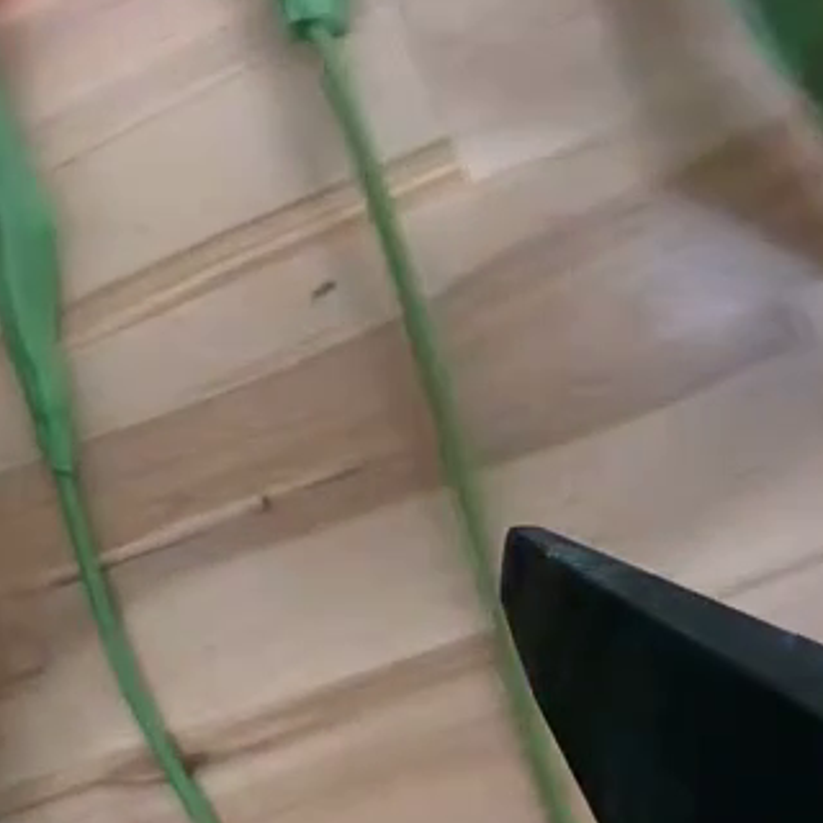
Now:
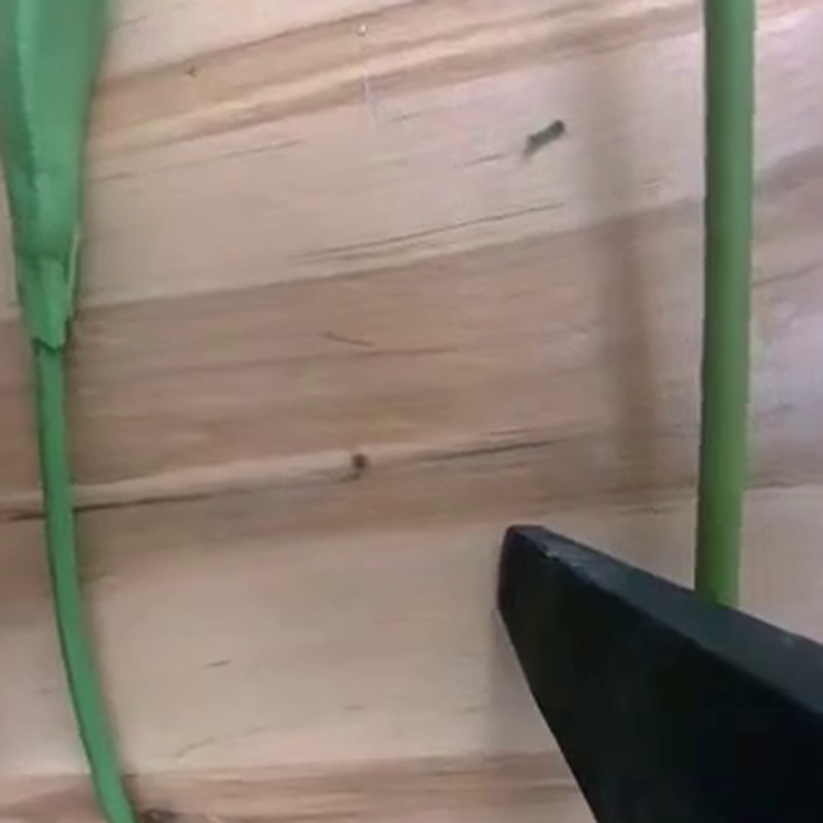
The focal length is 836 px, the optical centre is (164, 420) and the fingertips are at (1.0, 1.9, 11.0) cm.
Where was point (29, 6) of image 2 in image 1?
[12, 267]
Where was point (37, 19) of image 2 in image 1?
[18, 274]
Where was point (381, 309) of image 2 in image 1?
[256, 406]
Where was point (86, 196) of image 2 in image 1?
[69, 374]
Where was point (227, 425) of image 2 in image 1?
[181, 495]
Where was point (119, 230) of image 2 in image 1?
[93, 390]
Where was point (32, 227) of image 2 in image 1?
[39, 399]
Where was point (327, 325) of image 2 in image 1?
[226, 422]
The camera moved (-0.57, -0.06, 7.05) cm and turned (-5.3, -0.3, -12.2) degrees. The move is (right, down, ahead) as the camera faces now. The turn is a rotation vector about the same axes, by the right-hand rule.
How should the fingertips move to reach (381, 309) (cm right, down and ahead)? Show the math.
Same point in image 1: (256, 406)
Lens distortion: small
Corrected for the turn = (256, 406) rotated by (5.3, 0.3, 12.2) degrees = (270, 349)
Disparity in x = 270 - 381 = -111 px
Pixels from centre = 270 - 164 = 106 px
Depth = (focal length * move right - pixels from centre * move ahead) / disparity = (836 * (-0.57) - 106 * 7.05) / (-111) = (-476.52 - 747.3) / (-111) = -1223.82 / (-111) = 11.0 cm
Right of the camera = (x - centre x) * depth / focal length = (381 - 164) * 11.0 / 836 = 2.9 cm
Down from the camera = (y - centre y) * depth / focal length = (309 - 420) * 11.0 / 836 = -1.5 cm
Offset = (right, down, depth) - fingertips = (2.9, -1.5, 11.0) - (1.0, 1.9, 11.0) = (1.9, -3.4, 0.0) cm
Between the fingers? no
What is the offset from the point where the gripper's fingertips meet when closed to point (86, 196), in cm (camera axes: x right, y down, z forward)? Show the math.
Same point in image 1: (69, 374)
Lens distortion: small
Corrected for the turn = (69, 374) rotated by (5.3, 0.3, 12.2) degrees = (93, 278)
Disparity in y = 278 - 196 = 82 px
Pixels from centre = 278 - 420 = -142 px
Depth = (focal length * move down - pixels from centre * move ahead) / disparity = (836 * (-0.06) - (-142) * 7.05) / 82 = (-50.16 - (-1001.1)) / 82 = 950.94 / 82 = 11.6 cm
Right of the camera = (x - centre x) * depth / focal length = (86 - 164) * 11.6 / 836 = -1.1 cm
Down from the camera = (y - centre y) * depth / focal length = (196 - 420) * 11.6 / 836 = -3.1 cm
Offset = (right, down, depth) - fingertips = (-1.1, -3.1, 11.6) - (1.0, 1.9, 11.0) = (-2.1, -5.0, 0.6) cm
Between the fingers? no
